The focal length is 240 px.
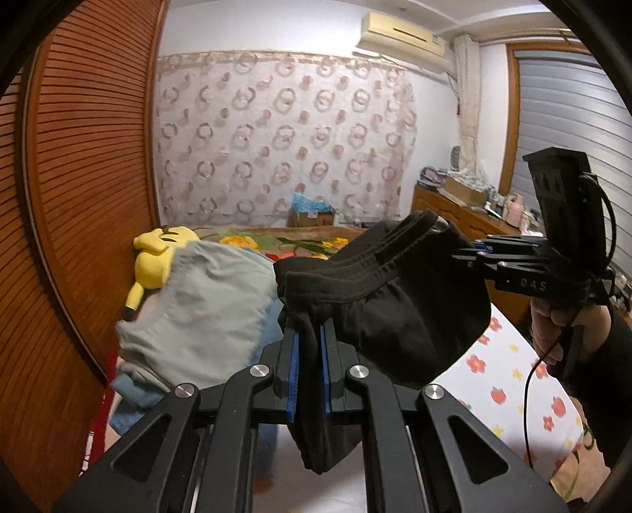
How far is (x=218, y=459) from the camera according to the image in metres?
0.040

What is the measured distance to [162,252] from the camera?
2.367 ft

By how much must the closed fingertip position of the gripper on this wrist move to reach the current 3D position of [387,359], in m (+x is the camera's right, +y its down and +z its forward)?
(0.046, 0.020, 0.002)

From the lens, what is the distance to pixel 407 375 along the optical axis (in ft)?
0.446

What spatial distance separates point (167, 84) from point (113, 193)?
144.4 centimetres

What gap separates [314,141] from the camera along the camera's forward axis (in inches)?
67.94

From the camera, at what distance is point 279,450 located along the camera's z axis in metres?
0.207

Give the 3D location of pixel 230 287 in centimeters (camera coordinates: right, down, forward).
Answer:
(-7.8, 2.0, 23.3)

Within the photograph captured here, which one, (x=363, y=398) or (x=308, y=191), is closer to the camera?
(x=363, y=398)

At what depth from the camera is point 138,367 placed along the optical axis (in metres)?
0.143

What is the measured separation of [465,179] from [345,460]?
2.052 metres

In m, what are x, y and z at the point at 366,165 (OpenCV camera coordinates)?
(0.471, -0.839, 1.874)

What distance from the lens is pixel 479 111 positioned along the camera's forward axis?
1.450 meters

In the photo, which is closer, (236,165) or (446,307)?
(446,307)

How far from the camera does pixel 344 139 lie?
69.06 inches

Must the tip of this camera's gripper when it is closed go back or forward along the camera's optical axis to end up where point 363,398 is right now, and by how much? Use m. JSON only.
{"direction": "back", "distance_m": 0.065}

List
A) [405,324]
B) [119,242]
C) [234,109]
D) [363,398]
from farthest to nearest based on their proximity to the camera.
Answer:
1. [234,109]
2. [119,242]
3. [405,324]
4. [363,398]

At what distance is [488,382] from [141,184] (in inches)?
46.47

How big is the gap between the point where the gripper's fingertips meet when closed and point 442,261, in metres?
0.105

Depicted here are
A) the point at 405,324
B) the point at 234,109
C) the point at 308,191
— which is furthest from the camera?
the point at 308,191

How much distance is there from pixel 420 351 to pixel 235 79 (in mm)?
1997

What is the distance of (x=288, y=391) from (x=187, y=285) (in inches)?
7.75

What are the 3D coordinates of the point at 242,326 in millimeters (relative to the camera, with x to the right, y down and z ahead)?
(-57, 51, 198)

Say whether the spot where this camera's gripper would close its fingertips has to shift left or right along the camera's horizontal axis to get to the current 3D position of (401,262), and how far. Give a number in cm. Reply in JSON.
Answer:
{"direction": "right", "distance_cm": 6.1}

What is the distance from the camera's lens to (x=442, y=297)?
0.152 meters

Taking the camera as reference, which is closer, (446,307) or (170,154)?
(446,307)

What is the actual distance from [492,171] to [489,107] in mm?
600
